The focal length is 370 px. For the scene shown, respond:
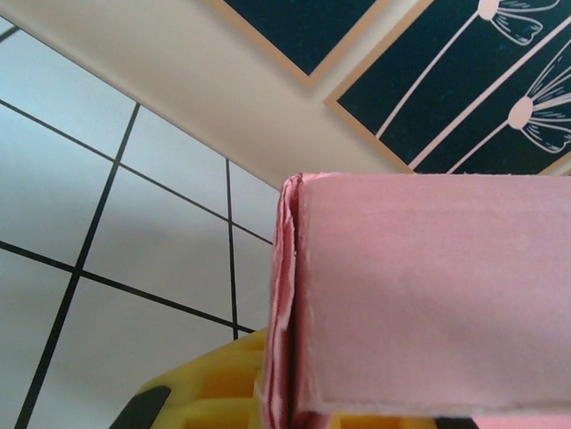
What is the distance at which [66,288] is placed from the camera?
6.84 inches

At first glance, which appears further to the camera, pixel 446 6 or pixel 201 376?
pixel 446 6

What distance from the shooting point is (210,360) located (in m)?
0.074

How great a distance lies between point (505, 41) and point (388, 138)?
0.152 m

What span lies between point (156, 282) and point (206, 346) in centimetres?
4.7

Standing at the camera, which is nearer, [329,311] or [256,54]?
[329,311]

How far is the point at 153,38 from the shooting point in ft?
1.078

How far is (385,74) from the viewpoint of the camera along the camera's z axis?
38.7 centimetres

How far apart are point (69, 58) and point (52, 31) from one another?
2.9 centimetres

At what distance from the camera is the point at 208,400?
6.1 cm

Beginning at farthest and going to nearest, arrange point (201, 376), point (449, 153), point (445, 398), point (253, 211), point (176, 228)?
point (449, 153) > point (253, 211) > point (176, 228) > point (201, 376) > point (445, 398)

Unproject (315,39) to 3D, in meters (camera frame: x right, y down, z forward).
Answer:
(0.029, -0.170, 0.354)

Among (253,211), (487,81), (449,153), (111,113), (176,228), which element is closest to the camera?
(176,228)

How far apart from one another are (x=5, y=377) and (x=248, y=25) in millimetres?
319

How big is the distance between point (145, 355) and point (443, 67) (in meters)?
0.392

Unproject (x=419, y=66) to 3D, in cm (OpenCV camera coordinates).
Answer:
(14.3, -15.7, 38.7)

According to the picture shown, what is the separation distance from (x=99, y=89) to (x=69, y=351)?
8.94 inches

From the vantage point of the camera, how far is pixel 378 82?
392 mm

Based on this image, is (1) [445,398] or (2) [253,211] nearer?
(1) [445,398]

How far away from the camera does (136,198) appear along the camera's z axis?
0.814 ft

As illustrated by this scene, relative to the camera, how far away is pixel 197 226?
0.276m

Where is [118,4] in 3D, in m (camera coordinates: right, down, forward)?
(-0.142, -0.180, 0.308)

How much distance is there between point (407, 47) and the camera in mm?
372
